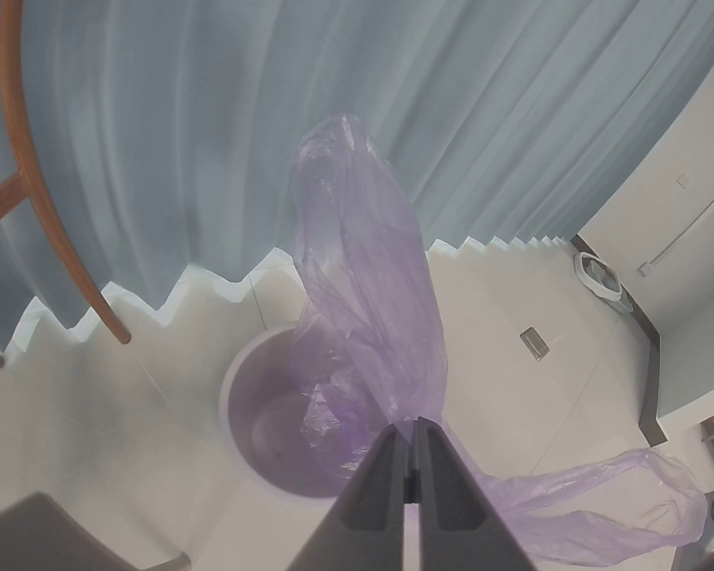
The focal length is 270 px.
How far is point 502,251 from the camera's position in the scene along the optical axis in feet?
3.845

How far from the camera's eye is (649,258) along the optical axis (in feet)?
4.011

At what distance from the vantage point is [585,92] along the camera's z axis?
516 millimetres

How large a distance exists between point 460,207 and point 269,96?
64.8 centimetres

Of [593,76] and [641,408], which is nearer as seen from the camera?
[593,76]

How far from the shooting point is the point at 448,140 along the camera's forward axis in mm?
519

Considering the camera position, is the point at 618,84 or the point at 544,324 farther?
the point at 544,324

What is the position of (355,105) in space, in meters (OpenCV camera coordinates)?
(-0.011, -0.299, 0.403)

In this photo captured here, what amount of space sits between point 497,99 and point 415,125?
0.745 feet

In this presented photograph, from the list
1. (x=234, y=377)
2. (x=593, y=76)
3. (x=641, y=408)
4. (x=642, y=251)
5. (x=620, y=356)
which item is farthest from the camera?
(x=642, y=251)

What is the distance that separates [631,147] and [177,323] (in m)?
2.022

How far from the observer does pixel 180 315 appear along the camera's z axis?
1.813 feet

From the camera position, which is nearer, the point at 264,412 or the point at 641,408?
the point at 264,412

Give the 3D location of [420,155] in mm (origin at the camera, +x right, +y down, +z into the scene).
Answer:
(137, -295, 562)

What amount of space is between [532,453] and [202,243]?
0.953m

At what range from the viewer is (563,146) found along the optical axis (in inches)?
27.99

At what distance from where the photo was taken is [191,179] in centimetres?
42.0

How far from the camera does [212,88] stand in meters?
0.307

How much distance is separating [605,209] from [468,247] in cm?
137.7

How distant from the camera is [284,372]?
1.450 ft

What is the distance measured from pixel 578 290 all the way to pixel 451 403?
123.1cm

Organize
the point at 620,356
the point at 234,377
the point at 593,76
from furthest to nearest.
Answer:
the point at 620,356, the point at 593,76, the point at 234,377

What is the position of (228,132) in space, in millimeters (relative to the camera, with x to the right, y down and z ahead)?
(-193, -218, 351)
